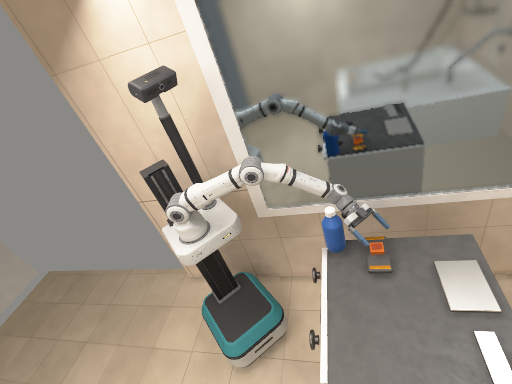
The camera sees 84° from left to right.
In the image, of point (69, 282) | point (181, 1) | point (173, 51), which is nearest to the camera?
point (181, 1)

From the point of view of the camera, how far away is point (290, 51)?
1162mm

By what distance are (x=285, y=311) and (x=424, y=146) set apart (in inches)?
55.39

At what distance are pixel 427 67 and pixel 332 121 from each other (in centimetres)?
41.1

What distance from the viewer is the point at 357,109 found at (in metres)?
1.260

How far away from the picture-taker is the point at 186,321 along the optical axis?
7.208 feet

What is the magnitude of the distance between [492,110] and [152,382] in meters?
2.438

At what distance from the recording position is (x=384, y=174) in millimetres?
1444

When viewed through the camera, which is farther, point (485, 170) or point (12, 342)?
point (12, 342)

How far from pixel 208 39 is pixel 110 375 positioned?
229.1cm

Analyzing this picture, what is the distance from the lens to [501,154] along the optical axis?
126.7 cm

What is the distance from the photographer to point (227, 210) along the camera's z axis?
57.56 inches

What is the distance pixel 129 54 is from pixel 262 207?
3.481ft

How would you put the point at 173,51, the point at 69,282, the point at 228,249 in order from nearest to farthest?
1. the point at 173,51
2. the point at 228,249
3. the point at 69,282

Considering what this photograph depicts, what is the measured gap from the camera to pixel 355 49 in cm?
111.3

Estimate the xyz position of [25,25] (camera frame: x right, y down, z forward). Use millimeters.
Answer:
(-1104, -797, 1355)

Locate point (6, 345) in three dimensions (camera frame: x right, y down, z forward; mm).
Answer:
(-2235, 1375, 2533)

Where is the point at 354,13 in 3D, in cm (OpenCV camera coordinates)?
(36.2, -65.6, 104.0)

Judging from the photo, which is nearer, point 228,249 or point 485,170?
point 485,170

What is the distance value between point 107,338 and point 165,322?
50.4 cm

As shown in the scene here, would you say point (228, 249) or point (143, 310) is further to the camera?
point (143, 310)

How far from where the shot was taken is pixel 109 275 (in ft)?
9.421

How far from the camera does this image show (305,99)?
1.276 meters
